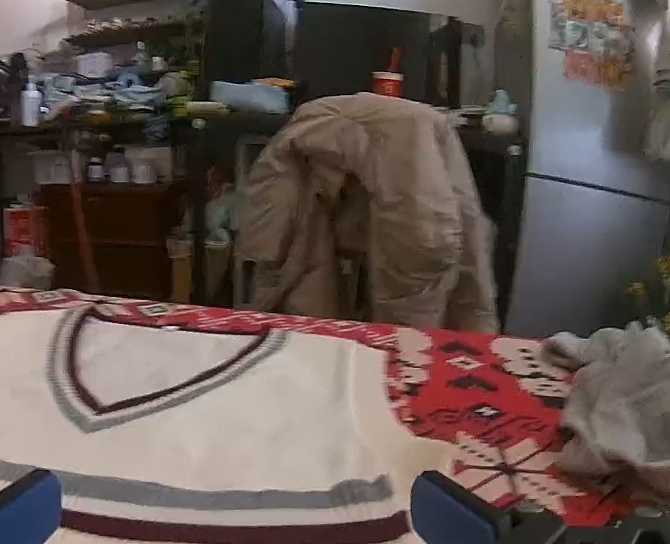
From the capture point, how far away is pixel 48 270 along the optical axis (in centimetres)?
180.1

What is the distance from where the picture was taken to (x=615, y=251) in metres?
1.520

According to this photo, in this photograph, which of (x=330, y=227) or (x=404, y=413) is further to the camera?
(x=330, y=227)

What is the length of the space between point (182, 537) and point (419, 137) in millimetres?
943

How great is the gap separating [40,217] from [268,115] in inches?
39.56

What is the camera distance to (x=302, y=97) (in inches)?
68.00

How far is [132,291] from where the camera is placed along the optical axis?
1.817m

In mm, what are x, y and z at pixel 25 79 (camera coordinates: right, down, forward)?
(-1182, -816, 1833)

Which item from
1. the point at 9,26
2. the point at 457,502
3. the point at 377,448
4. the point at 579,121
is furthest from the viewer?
the point at 9,26

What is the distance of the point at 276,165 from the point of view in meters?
1.145

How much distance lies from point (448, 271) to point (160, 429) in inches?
33.76

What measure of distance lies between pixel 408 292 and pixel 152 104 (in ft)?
3.800

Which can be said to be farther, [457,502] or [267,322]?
[267,322]

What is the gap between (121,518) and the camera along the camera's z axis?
0.215 m

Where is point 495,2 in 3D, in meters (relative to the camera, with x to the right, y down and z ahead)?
(0.650, -1.036, 1.861)

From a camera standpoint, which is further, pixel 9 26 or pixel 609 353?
pixel 9 26

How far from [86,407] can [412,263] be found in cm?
81.7

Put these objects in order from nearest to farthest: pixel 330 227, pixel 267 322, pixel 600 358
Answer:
pixel 600 358, pixel 267 322, pixel 330 227

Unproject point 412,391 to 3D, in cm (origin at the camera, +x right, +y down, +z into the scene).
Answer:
(6.0, 8.8, 40.2)

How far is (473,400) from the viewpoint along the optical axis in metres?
0.394

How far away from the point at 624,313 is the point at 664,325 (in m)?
0.192

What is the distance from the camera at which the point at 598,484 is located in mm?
291

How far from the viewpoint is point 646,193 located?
147.3cm
